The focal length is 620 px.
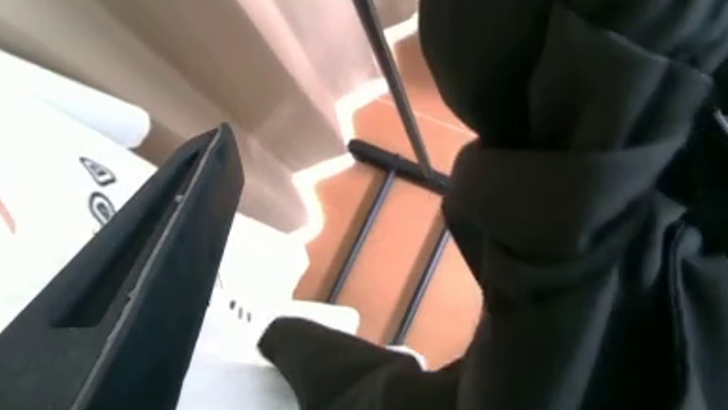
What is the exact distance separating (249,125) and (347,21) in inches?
10.67

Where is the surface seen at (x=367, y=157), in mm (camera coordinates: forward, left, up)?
(1346, -13, 108)

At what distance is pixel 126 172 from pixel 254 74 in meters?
0.44

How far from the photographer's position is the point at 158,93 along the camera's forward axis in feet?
2.59

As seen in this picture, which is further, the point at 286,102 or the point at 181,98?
the point at 286,102

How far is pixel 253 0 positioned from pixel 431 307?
2.215ft

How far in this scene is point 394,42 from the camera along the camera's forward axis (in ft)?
4.66

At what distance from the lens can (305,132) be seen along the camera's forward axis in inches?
47.91

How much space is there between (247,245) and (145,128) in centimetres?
19.3

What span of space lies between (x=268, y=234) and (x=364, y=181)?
486mm

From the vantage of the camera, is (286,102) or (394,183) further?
(394,183)

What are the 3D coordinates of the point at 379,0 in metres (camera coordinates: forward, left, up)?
(1.292, -0.035, 0.438)

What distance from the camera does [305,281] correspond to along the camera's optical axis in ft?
4.32

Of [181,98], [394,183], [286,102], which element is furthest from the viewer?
[394,183]

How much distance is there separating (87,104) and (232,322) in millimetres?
273

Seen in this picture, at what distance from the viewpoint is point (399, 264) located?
127.8 centimetres

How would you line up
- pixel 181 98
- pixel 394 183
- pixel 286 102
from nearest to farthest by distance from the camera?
pixel 181 98
pixel 286 102
pixel 394 183

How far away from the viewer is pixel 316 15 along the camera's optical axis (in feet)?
3.60

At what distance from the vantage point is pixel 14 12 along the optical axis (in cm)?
54.4

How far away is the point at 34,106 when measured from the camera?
0.55 metres

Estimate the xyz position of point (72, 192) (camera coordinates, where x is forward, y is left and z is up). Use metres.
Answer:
(0.468, 0.209, 0.010)

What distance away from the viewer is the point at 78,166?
0.51m
